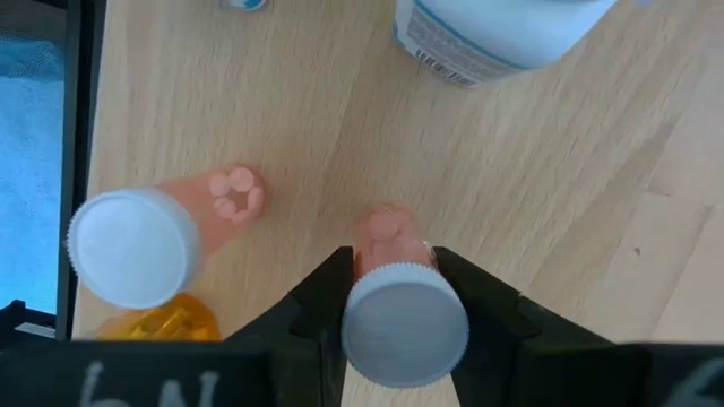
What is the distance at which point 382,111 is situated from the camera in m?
0.128

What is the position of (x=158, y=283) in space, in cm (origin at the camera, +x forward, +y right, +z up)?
(7.9, -4.4, -1.7)

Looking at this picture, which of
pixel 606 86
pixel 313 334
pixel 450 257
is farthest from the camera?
pixel 606 86

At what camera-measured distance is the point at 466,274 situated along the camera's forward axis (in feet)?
0.281

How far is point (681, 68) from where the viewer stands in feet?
0.390

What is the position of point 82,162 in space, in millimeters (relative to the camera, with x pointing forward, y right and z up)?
(179, -138, 20)

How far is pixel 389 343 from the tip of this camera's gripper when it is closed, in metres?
0.037

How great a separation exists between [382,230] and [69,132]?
0.544ft

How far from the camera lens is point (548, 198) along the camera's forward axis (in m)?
0.131

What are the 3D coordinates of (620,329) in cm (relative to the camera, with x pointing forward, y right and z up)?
(18.7, 13.2, -6.5)

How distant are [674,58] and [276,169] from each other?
5.44 inches

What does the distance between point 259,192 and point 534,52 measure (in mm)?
99

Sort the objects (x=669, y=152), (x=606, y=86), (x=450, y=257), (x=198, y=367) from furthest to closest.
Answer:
(x=669, y=152)
(x=606, y=86)
(x=450, y=257)
(x=198, y=367)

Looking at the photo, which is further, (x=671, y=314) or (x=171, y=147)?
(x=671, y=314)

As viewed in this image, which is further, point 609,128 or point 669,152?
point 669,152

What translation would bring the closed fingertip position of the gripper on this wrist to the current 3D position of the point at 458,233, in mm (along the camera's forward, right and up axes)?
(27, 25, 7)

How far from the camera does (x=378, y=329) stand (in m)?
0.074

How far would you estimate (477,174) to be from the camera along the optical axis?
13.1 cm

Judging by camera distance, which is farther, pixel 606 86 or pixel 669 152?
pixel 669 152

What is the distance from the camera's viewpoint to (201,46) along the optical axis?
0.412ft

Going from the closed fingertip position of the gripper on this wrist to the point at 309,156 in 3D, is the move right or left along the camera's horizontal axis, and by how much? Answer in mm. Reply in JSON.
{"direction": "left", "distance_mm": 30}

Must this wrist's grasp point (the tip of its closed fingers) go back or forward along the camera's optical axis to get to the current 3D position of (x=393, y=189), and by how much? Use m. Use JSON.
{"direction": "forward", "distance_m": 0.025}

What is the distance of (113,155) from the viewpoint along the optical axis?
0.135m

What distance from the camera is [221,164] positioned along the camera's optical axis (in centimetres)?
13.5

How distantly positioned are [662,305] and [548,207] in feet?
0.363

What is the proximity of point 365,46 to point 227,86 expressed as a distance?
0.050m
